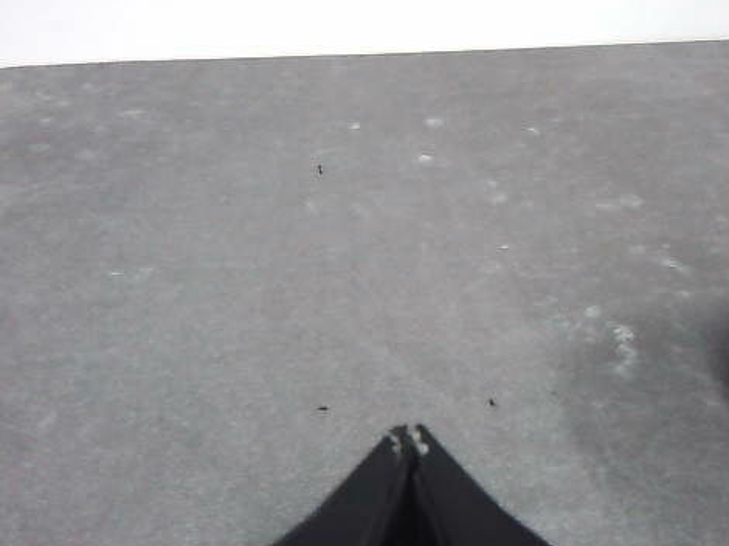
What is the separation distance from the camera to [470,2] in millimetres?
729

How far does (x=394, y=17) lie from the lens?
2.412 feet

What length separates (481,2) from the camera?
2.393 ft

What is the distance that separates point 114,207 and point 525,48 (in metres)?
0.476

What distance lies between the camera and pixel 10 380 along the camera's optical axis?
1.073 feet

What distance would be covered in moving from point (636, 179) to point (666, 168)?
0.101 feet

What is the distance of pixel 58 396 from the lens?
1.038ft

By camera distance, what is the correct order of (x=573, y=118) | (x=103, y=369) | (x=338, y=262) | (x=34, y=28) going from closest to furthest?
1. (x=103, y=369)
2. (x=338, y=262)
3. (x=573, y=118)
4. (x=34, y=28)

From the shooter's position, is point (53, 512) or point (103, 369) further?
point (103, 369)

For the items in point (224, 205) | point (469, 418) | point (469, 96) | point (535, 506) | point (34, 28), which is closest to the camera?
point (535, 506)

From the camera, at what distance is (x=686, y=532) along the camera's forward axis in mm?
241

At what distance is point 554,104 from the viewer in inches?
23.96

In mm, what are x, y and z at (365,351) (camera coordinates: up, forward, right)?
(-37, 335, 0)

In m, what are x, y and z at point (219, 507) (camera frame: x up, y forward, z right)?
(-0.087, 0.260, -0.053)

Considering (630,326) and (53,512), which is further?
(630,326)

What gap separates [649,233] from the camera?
0.419 metres

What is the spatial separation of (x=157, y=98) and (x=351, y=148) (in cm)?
21.1

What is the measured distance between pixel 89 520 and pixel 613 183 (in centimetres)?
38.0

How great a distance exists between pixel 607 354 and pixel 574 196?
16.8 cm

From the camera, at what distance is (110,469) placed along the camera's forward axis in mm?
279

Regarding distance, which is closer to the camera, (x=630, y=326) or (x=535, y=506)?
(x=535, y=506)

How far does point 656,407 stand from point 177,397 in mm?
208

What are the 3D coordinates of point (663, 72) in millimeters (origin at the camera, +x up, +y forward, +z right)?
(193, 674, 287)
